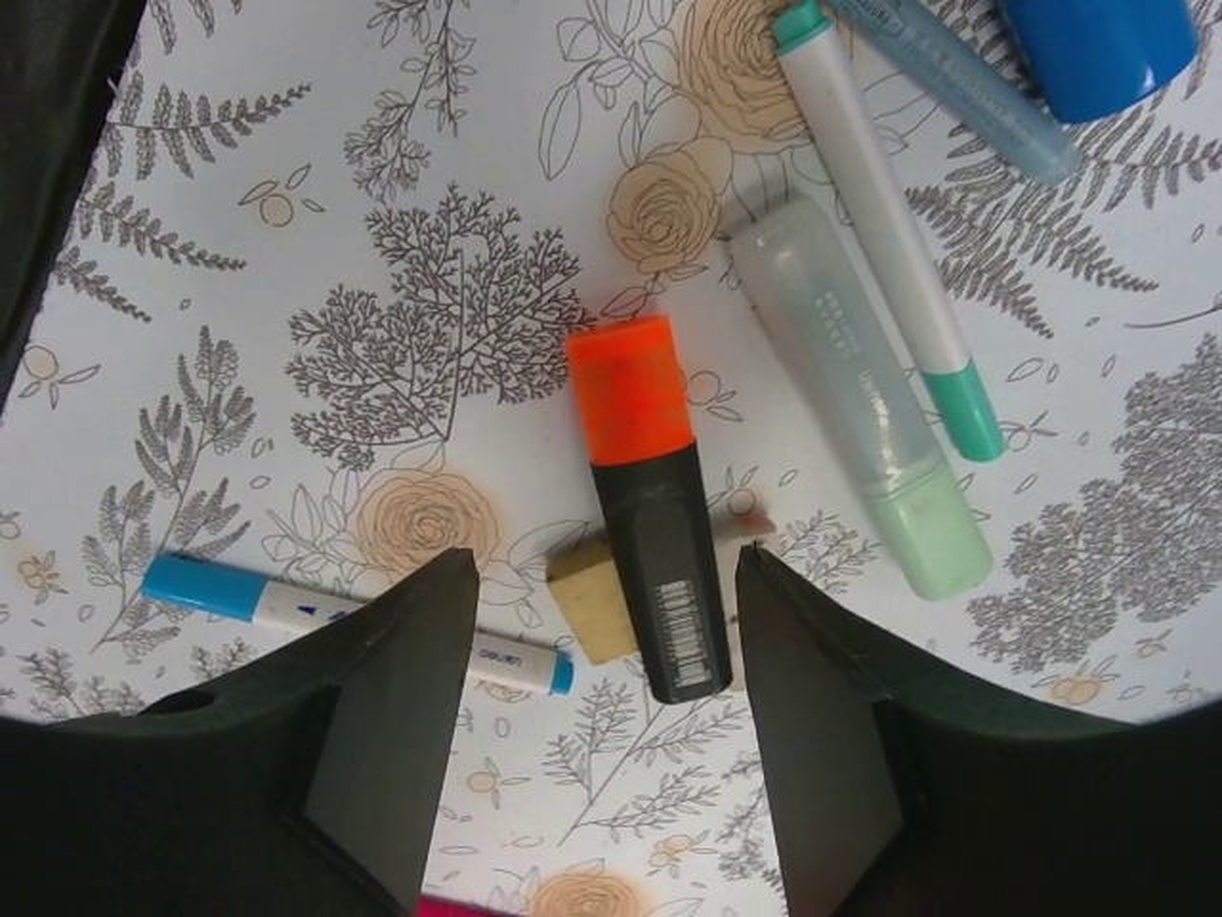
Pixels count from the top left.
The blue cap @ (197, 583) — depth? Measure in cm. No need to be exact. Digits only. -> 20
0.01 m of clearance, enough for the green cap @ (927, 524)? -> nope
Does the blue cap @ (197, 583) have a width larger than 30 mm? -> nope
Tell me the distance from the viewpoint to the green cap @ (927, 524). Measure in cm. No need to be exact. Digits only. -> 20
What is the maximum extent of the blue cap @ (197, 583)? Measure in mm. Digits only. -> 30
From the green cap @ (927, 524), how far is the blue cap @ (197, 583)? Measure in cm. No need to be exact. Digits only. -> 20
